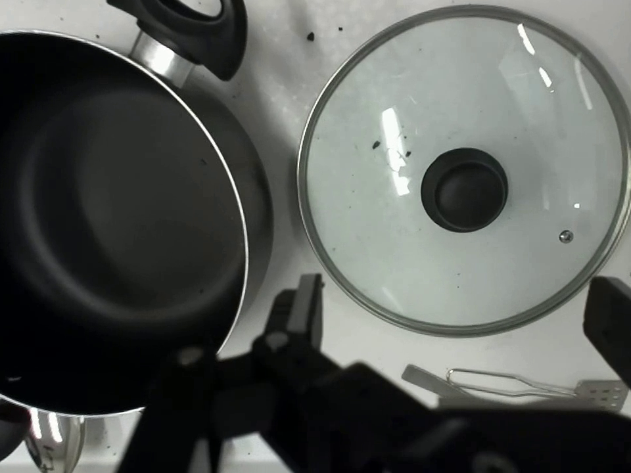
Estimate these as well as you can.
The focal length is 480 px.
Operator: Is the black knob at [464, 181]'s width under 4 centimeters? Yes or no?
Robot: No
